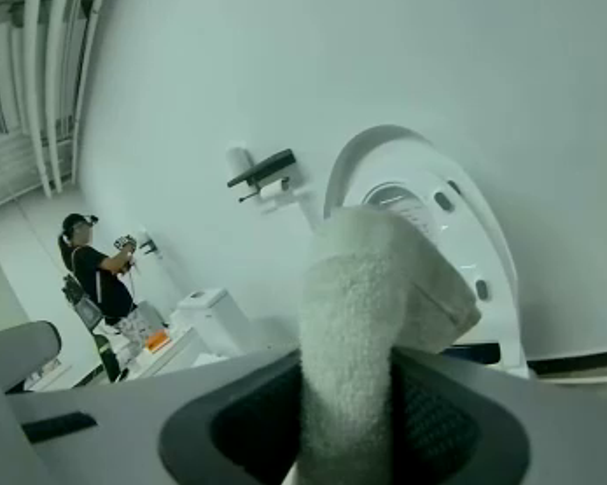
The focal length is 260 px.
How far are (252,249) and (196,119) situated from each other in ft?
2.086

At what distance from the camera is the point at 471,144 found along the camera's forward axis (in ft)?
1.699

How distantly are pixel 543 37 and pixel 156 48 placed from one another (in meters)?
1.477

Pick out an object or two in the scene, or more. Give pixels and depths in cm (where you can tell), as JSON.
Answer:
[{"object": "raised lid", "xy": [424, 214]}, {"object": "white terry cloth", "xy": [354, 354], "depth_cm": 8.7}]

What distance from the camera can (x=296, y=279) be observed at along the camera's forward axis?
3.866 ft

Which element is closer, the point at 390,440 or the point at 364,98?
the point at 390,440

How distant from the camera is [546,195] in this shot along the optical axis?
1.506 ft

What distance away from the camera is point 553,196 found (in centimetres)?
44.9

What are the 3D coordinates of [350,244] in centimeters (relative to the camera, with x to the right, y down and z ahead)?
(1.7, 0.1, 9.7)

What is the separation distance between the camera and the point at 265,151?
91.7 cm

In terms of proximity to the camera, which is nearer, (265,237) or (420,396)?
(420,396)

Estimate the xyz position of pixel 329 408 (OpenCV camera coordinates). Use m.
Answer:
(0.008, 0.058, 0.084)

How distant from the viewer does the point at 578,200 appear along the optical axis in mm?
414

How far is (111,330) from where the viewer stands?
1.769 metres

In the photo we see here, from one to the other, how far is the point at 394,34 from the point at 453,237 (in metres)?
0.496

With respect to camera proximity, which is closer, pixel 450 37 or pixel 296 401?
pixel 296 401

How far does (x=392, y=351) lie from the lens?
0.092 meters
